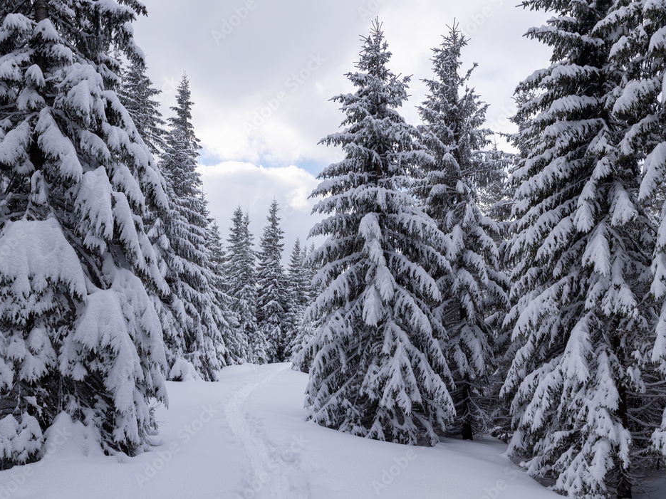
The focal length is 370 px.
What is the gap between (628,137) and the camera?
25.0 ft

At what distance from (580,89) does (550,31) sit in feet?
5.54

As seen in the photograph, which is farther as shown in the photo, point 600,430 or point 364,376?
point 364,376

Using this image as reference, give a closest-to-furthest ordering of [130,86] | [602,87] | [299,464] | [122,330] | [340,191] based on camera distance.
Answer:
[122,330] < [299,464] < [602,87] < [340,191] < [130,86]

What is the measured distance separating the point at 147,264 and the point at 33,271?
6.98ft

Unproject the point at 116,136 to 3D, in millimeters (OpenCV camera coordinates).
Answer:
(-4228, -2211, 7141)

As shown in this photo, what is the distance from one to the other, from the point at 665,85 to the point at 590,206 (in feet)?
8.25

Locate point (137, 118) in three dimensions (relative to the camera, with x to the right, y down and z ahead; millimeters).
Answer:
(-10234, -6870, 19198)

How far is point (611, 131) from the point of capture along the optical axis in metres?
8.95

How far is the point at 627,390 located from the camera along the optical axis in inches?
315

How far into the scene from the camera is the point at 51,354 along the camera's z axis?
19.7 ft

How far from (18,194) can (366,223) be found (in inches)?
312

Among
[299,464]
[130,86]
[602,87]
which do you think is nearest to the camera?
[299,464]

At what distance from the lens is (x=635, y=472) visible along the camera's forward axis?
28.6 ft

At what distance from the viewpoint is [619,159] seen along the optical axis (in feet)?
25.4

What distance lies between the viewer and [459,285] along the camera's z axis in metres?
12.9

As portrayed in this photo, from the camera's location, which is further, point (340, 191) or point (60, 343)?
point (340, 191)

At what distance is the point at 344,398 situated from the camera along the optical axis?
440 inches

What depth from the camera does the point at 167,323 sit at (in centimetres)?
1826

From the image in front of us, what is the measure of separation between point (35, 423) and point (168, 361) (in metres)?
14.7

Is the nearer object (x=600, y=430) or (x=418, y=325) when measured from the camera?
(x=600, y=430)

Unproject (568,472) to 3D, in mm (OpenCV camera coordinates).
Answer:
(4659, 4409, 7422)

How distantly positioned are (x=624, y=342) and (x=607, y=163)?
383 cm
